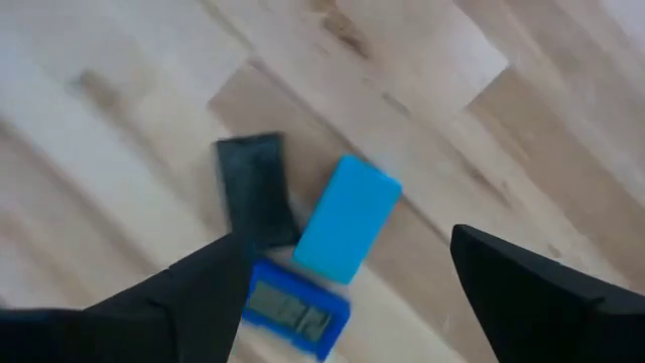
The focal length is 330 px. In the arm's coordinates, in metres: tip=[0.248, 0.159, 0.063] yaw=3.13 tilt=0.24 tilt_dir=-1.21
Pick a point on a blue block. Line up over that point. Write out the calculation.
Blue block: at (357, 202)
Where the gripper would land: (360, 201)
Gap right in the image ≈ -0.002 m
Gap up in the image ≈ 0.000 m
Image right, in the arm's axes = (cos(yaw), sin(yaw)) = (cos(3.13), sin(3.13)) = (-1.000, 0.012)
Image up, in the arm's axes = (-sin(yaw), cos(yaw)) = (-0.012, -1.000)
Move = gap right × image right + gap up × image up = -0.002 × (-1.000, 0.012) + 0.000 × (-0.012, -1.000) = (0.002, 0.000) m
Target = tip + move = (0.248, 0.159) + (0.002, 0.000) = (0.250, 0.159) m
Length of the move = √(0.002² + 0.000²) = 0.002 m
Lined up already (within 0.02 m)? 0.002 < 0.02, so yes
